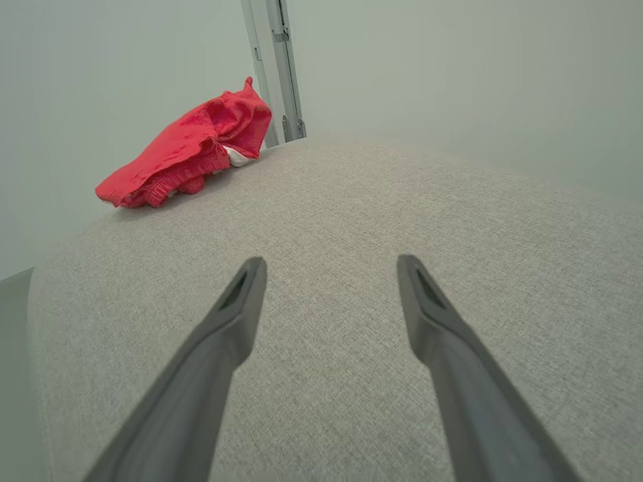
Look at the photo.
As seen in the photo, which lies farther from the camera: pixel (67, 43) or pixel (349, 334)?
(A) pixel (349, 334)
(B) pixel (67, 43)
=> B
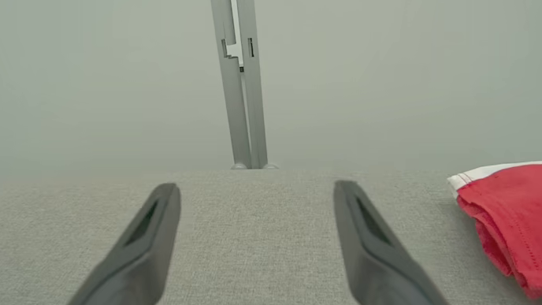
As seen in the photo, which lies farther from the camera: pixel (246, 269) or pixel (98, 72)?
(A) pixel (246, 269)
(B) pixel (98, 72)
=> B
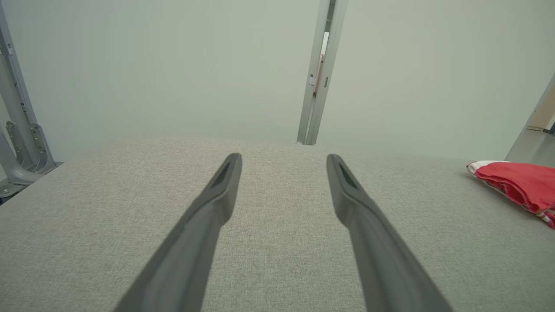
As seen in the photo, which lies farther from the camera: pixel (233, 26) or pixel (130, 198)?
(A) pixel (233, 26)
(B) pixel (130, 198)
=> A
